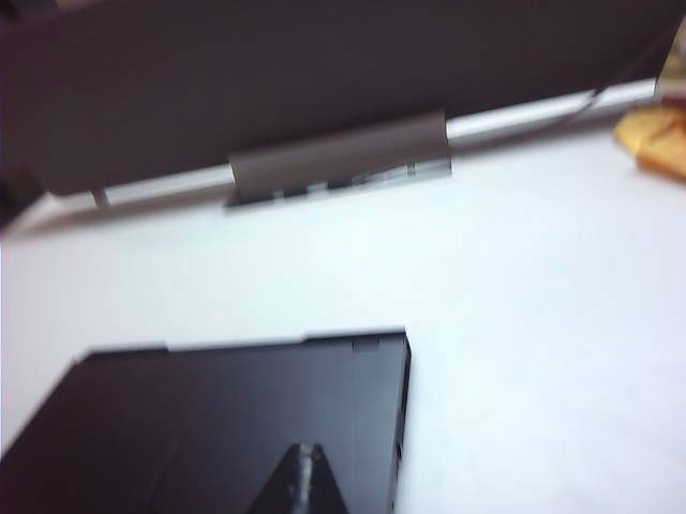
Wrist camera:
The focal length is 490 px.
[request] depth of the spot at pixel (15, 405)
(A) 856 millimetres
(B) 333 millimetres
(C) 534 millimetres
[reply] C
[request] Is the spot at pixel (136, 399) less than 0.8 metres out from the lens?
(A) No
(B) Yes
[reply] B
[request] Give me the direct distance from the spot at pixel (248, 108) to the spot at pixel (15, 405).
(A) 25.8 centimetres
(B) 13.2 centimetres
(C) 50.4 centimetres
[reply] C
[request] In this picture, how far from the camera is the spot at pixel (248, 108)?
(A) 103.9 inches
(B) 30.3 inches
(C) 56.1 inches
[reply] B
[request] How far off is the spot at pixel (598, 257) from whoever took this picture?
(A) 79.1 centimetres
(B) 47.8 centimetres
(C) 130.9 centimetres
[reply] B
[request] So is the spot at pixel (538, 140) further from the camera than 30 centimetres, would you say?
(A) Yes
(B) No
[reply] A
